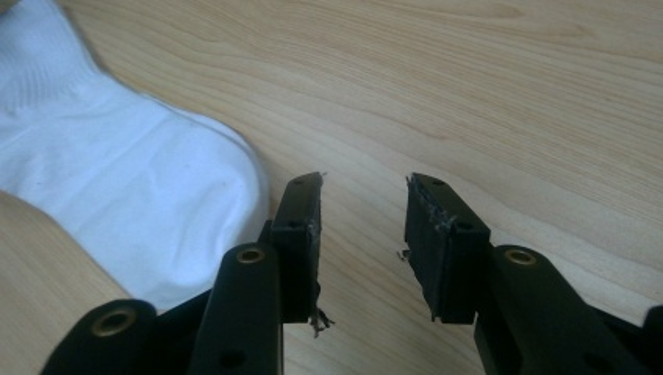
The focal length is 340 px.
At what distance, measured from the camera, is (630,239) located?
0.14 meters

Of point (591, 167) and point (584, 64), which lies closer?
point (591, 167)

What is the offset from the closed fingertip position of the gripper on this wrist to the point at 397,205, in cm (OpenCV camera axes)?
(2.3, 0.0, 4.8)

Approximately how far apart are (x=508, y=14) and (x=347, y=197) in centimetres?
14.5

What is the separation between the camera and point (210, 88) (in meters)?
0.21

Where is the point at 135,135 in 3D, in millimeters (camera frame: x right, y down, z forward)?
(-113, -31, 196)

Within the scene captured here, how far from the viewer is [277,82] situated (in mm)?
200

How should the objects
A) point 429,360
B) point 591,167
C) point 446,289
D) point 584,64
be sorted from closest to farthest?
point 446,289 → point 429,360 → point 591,167 → point 584,64

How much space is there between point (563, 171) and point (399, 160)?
75 millimetres

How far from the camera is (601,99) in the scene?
6.55 inches

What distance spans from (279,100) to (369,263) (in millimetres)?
105

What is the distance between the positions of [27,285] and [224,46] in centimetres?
17.2

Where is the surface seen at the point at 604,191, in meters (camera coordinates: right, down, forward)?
(0.122, 0.001, 0.149)

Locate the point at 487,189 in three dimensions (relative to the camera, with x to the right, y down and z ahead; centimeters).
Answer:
(7.3, 0.1, 15.7)

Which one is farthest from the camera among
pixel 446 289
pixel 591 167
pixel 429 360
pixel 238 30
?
pixel 238 30

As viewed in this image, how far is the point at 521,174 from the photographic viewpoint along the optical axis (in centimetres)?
15.7

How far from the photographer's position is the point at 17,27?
23.6cm

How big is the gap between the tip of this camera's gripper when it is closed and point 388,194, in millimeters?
54

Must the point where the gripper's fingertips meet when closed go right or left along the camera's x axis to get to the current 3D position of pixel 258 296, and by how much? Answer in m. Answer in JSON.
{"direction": "left", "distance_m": 0.022}

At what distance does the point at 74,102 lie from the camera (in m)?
0.21

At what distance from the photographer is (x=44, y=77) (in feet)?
0.73

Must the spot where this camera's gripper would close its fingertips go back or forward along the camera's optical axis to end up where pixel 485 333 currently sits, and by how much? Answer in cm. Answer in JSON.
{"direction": "back", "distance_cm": 4.3}

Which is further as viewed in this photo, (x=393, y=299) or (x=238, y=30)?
(x=238, y=30)

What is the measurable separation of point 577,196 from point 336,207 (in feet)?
0.35

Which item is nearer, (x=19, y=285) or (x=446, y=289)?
(x=446, y=289)

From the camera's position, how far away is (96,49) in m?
0.24

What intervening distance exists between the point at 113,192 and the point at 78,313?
61mm
